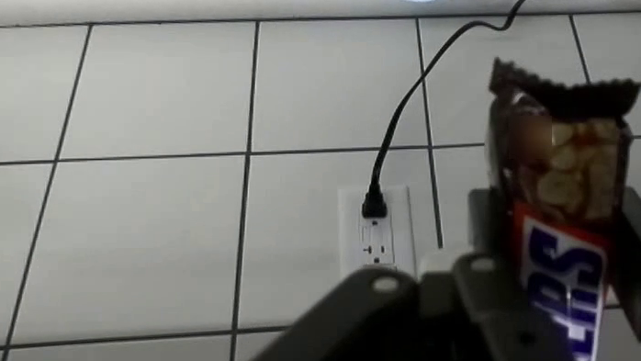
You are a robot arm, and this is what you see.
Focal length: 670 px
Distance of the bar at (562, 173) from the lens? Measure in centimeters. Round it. 14 centimeters
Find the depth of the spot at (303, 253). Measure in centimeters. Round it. 69 centimeters
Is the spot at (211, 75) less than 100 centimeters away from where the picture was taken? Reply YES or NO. YES
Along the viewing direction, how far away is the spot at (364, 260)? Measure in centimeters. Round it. 68 centimeters
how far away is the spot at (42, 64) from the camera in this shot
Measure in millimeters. 853 millimeters
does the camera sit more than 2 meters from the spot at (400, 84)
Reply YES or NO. NO
